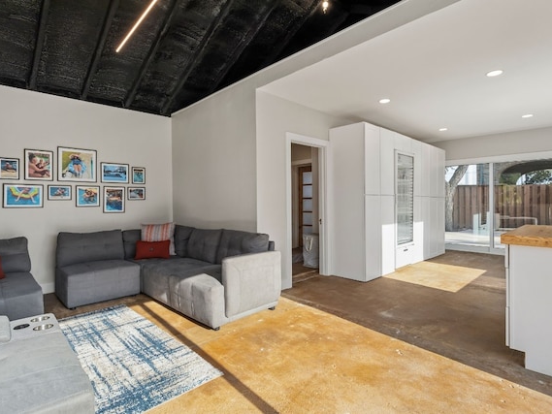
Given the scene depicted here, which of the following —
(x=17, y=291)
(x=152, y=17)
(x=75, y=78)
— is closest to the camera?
(x=17, y=291)

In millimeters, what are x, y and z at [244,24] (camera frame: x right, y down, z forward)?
(-387, -2273, 3854)

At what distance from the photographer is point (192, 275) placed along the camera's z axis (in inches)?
132

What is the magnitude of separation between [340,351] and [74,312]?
2.95m

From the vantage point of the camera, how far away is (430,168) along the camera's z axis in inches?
257

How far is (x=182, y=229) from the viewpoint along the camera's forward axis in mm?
4719

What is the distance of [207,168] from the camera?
16.0ft

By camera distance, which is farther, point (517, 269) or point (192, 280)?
point (192, 280)

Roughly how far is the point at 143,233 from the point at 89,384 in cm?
330

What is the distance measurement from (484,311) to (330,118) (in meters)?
3.47

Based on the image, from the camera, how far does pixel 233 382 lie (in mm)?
2109

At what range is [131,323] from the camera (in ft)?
10.2

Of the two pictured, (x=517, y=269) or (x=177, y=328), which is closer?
(x=517, y=269)

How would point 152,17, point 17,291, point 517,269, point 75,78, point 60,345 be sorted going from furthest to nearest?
point 75,78
point 152,17
point 17,291
point 517,269
point 60,345

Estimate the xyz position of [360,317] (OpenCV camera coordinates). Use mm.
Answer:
(890, 1167, 3275)

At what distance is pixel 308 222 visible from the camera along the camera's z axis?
24.7 ft

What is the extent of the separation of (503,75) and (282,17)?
2713 millimetres

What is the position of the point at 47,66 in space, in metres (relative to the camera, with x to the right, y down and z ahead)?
(-2.94, -1.81, 3.96)

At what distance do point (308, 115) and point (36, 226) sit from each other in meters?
4.18

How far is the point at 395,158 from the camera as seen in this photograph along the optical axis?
17.4 feet

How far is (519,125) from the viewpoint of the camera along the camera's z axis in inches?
241

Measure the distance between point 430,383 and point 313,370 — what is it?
783 mm
